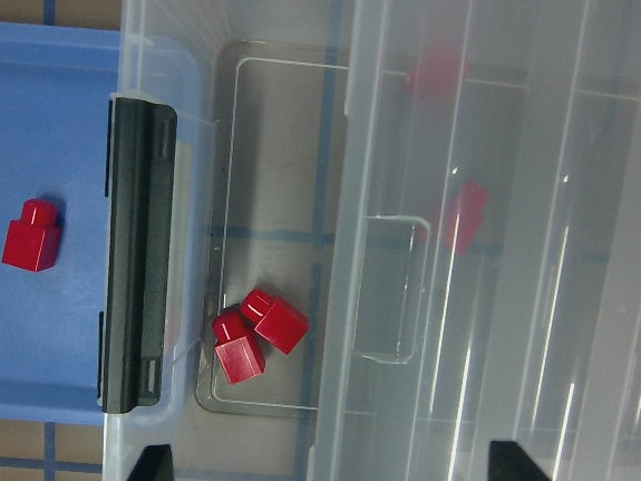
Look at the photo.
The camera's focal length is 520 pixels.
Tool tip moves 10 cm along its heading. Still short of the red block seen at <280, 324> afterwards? Yes
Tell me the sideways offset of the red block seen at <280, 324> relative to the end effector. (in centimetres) left: 2
